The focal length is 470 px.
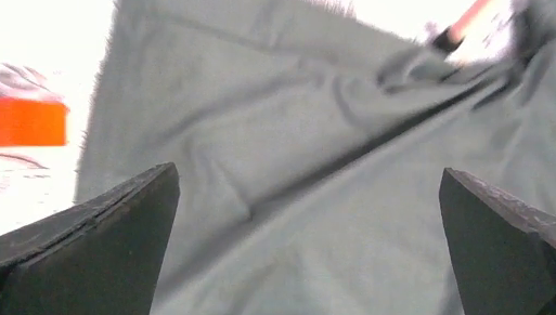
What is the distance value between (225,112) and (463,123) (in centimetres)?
19.7

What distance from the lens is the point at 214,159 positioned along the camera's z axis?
0.312 metres

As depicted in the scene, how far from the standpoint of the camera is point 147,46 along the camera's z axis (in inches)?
11.69

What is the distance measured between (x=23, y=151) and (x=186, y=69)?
0.105 metres

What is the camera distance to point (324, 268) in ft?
1.098

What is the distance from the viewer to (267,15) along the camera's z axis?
1.059ft

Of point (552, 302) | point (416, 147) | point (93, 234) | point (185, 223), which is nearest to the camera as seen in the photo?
point (552, 302)

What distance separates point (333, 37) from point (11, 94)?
213 millimetres

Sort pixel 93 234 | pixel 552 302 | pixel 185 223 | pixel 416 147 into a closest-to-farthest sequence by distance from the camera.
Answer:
1. pixel 552 302
2. pixel 93 234
3. pixel 185 223
4. pixel 416 147

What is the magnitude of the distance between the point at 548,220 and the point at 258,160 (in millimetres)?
238

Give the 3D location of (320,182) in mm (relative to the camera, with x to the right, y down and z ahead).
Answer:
(31, 18, 337)

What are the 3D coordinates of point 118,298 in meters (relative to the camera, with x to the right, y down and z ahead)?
(-0.036, 0.032, 0.112)

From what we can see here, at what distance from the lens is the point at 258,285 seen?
1.025ft

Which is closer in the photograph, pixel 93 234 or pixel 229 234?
pixel 93 234

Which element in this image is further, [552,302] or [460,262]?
[460,262]

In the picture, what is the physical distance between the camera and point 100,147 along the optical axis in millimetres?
288

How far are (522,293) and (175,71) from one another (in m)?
0.256

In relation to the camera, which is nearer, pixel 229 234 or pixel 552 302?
pixel 552 302

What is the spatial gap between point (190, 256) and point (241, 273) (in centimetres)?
3.5

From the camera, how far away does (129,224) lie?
0.384 ft

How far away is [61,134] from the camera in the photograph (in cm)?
28.1

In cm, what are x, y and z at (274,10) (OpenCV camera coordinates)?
(-0.2, -10.5, 32.6)

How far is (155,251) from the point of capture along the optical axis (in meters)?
0.137
